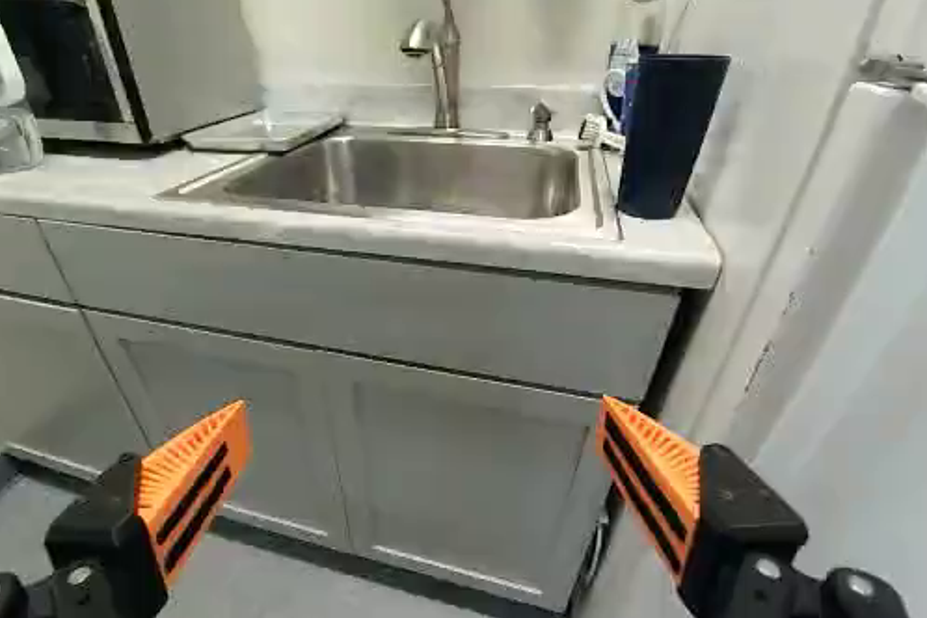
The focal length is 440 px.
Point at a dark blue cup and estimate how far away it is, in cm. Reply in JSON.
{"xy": [672, 133], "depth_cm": 47.0}
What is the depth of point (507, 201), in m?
0.91
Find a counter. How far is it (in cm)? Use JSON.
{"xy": [107, 185], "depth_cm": 69.6}
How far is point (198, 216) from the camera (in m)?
0.59
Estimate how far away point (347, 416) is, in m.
0.74
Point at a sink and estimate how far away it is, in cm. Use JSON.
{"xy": [421, 179], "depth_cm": 93.5}
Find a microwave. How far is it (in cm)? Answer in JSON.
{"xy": [114, 41], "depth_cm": 70.6}
